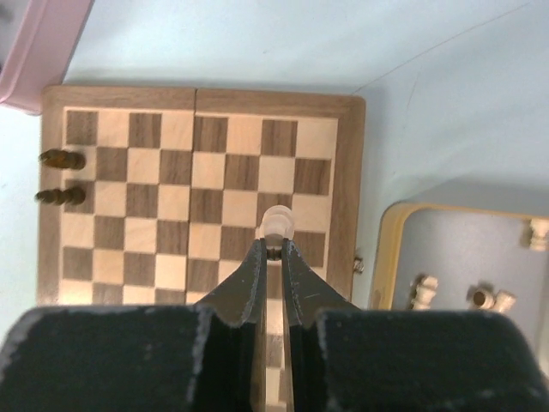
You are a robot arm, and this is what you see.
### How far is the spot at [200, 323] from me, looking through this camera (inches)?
1.3 inches.

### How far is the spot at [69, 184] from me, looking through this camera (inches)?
11.7 inches.

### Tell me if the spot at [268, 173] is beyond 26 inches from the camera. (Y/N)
N.

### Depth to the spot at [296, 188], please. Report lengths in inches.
11.1 inches.

